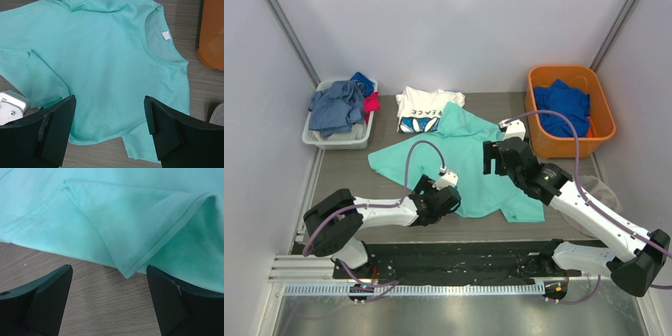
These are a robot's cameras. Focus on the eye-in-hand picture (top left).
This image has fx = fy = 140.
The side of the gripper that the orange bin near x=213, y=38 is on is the right.
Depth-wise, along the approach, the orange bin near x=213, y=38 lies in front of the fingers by 181 mm.
